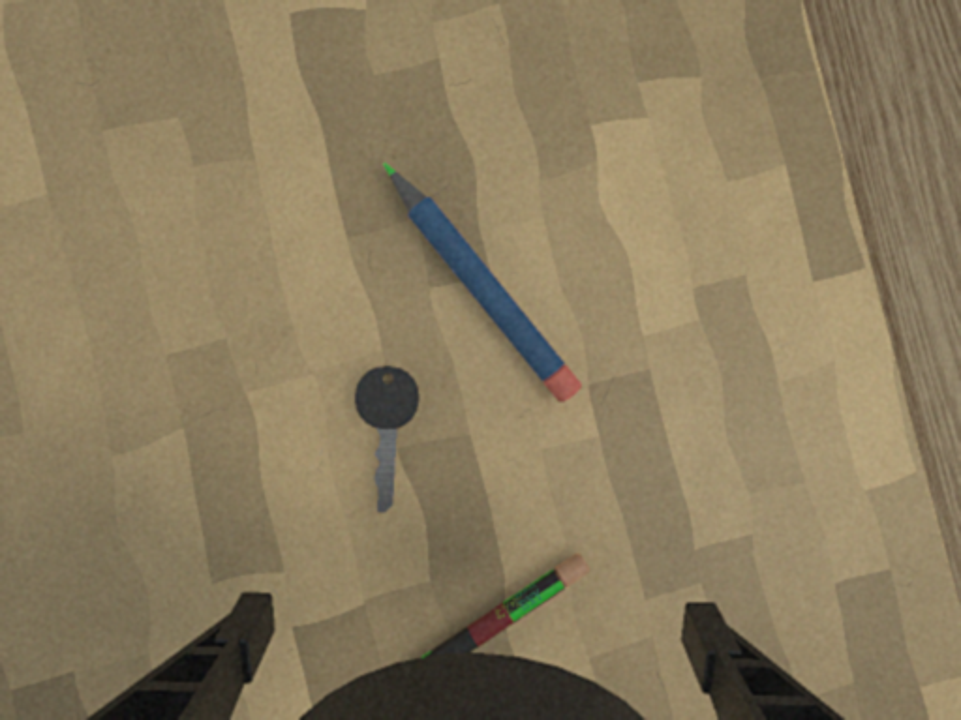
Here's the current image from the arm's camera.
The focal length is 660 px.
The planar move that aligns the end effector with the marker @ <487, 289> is two millimetres to the right and seventy-one millimetres up.
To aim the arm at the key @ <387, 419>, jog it thirty-five millimetres to the left and twenty-five millimetres up.
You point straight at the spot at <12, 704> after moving one hundred sixty-four millimetres to the left and sixty-six millimetres down.
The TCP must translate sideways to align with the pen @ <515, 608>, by thirteen millimetres to the right.
